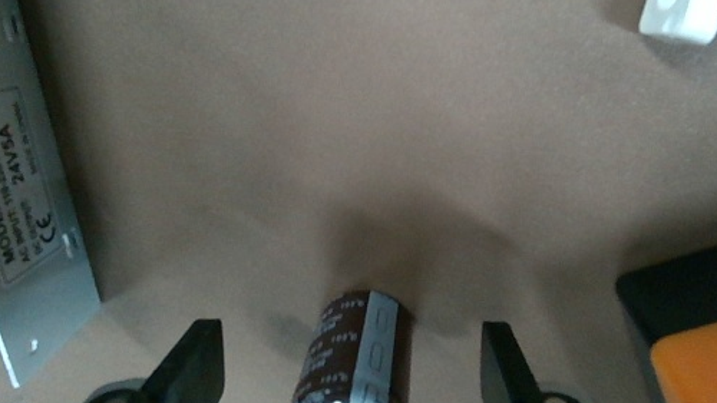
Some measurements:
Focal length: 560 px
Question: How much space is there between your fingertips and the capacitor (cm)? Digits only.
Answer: 3.8

